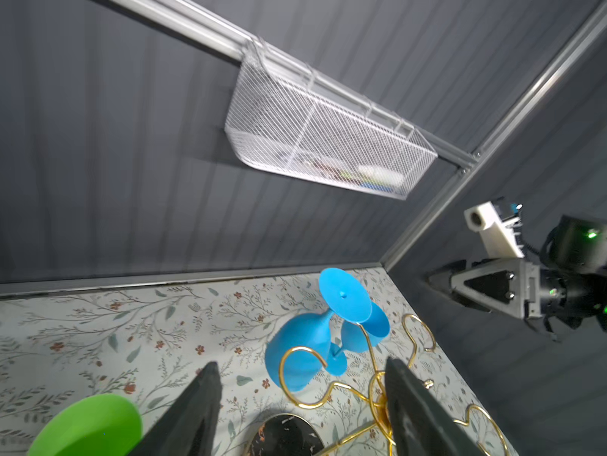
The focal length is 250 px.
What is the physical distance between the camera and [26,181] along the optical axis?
0.359m

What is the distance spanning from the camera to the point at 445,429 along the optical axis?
0.204 feet

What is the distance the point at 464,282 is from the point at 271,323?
42.5 centimetres

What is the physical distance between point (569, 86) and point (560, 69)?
0.047 m

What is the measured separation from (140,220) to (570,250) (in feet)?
2.012

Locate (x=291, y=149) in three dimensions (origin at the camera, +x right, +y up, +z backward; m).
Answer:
(-0.016, 0.102, -0.352)

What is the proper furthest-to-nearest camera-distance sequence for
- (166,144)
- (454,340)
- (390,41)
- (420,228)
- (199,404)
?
(420,228)
(454,340)
(390,41)
(166,144)
(199,404)

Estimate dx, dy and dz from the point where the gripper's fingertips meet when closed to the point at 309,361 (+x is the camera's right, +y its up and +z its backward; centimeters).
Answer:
(0.8, -11.5, -24.6)

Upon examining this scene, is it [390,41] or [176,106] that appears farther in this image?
[390,41]

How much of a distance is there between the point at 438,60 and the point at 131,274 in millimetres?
761

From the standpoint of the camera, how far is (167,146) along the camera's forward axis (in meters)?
0.407

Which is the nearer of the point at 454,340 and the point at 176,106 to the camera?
the point at 176,106

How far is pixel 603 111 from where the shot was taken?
604 millimetres

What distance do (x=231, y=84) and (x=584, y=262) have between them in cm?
47.2

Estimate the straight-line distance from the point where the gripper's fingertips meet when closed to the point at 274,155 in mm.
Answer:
297

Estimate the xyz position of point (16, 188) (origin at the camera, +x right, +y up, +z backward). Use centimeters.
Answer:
(-40.5, 5.2, -35.9)

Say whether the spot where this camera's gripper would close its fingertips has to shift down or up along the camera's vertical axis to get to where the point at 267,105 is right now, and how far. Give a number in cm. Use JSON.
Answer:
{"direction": "up", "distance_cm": 18.7}

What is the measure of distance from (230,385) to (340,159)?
1.400 ft

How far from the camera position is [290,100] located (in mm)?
309

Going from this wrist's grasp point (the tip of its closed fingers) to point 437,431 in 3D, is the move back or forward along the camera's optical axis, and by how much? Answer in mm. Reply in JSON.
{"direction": "back", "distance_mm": 32}

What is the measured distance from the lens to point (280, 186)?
56.5 centimetres

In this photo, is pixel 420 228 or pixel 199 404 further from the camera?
pixel 420 228

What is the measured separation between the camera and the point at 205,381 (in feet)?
0.264

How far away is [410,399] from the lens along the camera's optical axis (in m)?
0.074

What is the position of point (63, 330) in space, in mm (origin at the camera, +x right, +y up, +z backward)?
(-394, -156, -417)

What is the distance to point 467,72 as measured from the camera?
0.567 metres

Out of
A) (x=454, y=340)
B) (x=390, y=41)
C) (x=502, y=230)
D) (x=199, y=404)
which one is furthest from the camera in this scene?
(x=454, y=340)
